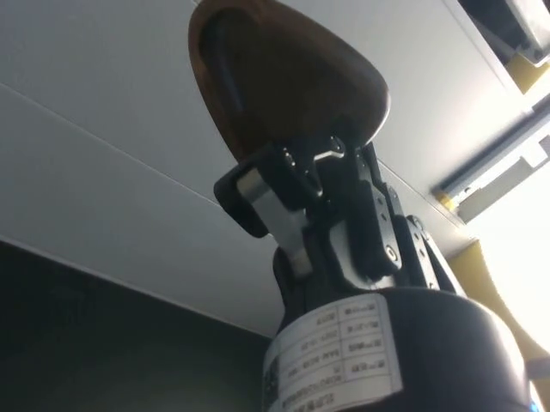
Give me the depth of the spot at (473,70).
1.49 m.

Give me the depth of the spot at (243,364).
2.01 m.

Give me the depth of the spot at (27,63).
1.16 m.

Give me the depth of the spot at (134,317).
1.72 m.

